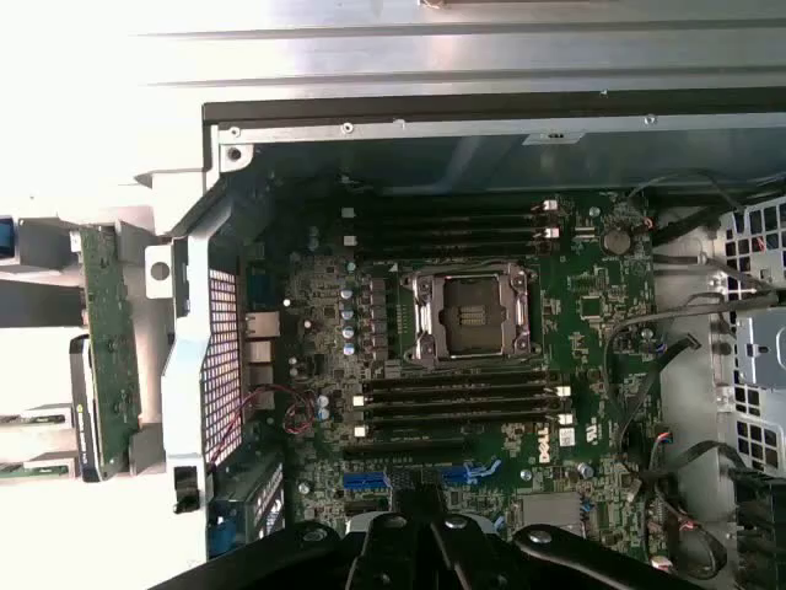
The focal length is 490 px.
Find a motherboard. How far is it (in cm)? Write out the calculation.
Location: (446, 320)
Opposite edges: (250, 368), (601, 375)
Size in the image = sqrt((601 - 250)^2 + (375 - 368)^2) = 351 px
Physical size ≈ 25.9 cm
Distance from the camera = focal length * physical size / size in the image = 490 * 25.9 / 351 = 36.2 cm
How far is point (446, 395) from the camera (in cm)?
35.9
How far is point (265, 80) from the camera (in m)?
0.39
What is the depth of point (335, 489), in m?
0.36
